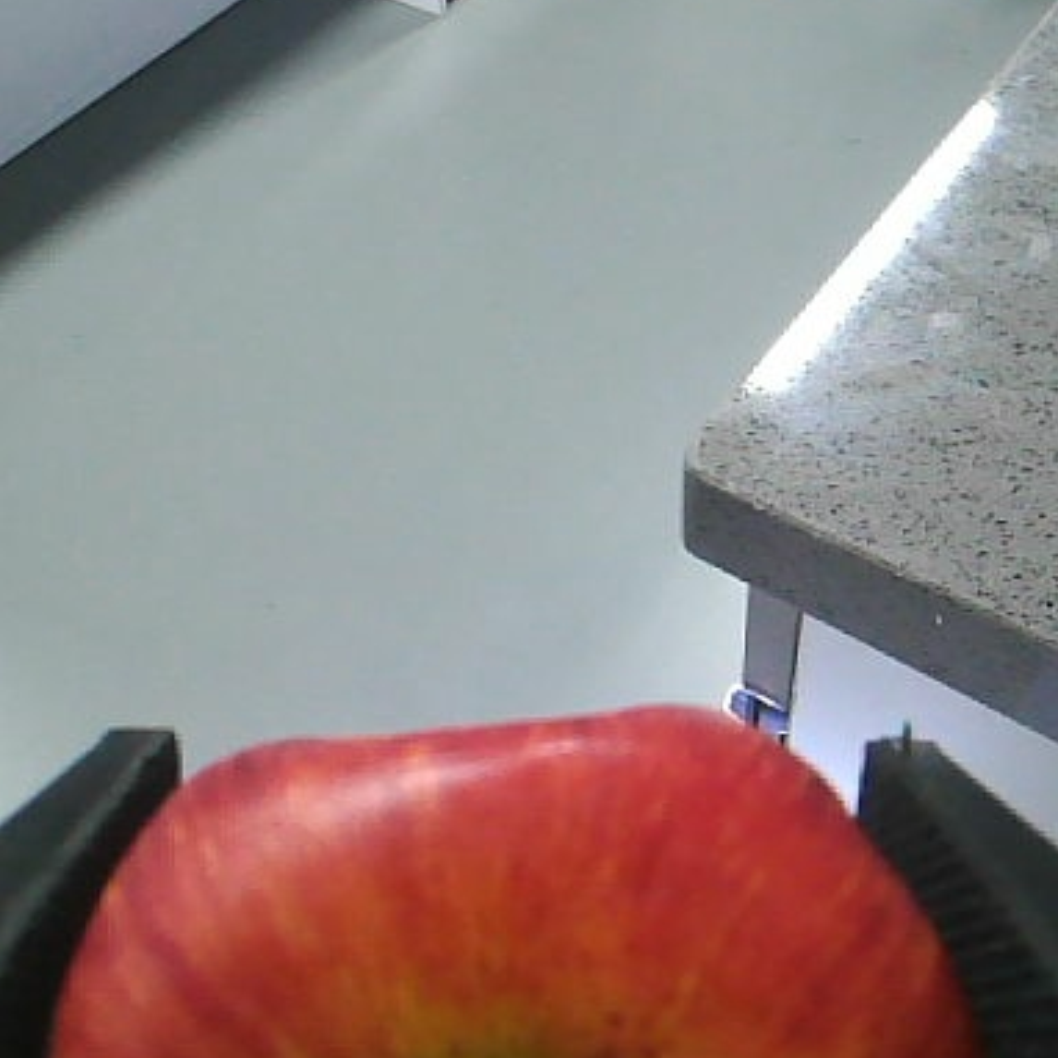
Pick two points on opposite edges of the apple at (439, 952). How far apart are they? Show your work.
True size ≈ 5.5 cm
Edges: (78, 952), (943, 952)
Size in the image = 943 − 78 = 865 px
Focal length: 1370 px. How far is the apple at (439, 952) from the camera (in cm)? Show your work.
Depth = focal length × true size ÷ size in the image = 1370 × 5.5 ÷ 865 = 8.7 cm
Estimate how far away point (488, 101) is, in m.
1.949
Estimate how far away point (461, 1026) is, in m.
0.083
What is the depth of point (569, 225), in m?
1.759
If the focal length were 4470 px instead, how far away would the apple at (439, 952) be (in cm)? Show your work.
Depth = focal length × true size ÷ size in the image = 4470 × 5.5 ÷ 865 = 28.4 cm
